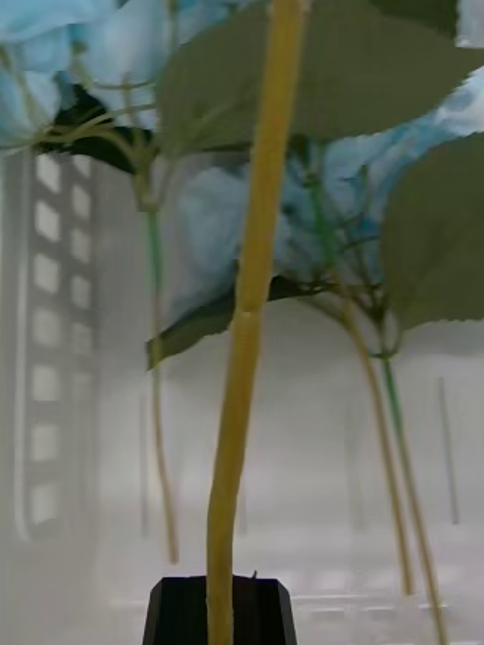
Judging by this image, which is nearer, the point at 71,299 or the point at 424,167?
the point at 424,167

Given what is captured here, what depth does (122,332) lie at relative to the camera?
31.8 cm

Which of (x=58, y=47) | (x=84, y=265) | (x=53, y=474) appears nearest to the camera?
(x=58, y=47)

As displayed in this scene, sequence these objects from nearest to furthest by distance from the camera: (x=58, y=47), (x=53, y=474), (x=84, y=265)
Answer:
(x=58, y=47) < (x=53, y=474) < (x=84, y=265)

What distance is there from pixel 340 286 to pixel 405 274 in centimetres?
3.1

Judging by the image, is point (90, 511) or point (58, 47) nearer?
point (58, 47)

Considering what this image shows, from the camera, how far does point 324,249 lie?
27.1 cm

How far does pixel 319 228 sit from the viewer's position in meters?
0.271

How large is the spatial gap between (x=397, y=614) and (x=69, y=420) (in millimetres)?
188

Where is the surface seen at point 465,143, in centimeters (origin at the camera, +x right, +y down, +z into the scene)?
(9.1, -7.3, 23.4)

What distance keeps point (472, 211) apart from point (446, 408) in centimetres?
10.8

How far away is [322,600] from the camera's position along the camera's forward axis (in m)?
0.293

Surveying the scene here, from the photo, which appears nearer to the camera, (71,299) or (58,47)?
(58,47)

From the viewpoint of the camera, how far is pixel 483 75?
33.1 centimetres

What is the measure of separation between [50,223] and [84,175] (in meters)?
0.058

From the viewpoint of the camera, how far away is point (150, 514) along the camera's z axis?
0.300 m

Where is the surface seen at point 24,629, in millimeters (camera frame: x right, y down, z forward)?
(-87, 123, 229)

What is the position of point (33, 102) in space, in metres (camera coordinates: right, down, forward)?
(-0.083, -0.088, 0.225)

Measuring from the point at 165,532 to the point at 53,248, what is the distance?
0.155 metres

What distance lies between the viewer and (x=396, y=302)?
26.3cm

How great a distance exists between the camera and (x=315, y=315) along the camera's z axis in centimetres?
31.9

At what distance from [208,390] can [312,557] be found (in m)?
0.100

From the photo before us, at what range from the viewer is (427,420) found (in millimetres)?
306
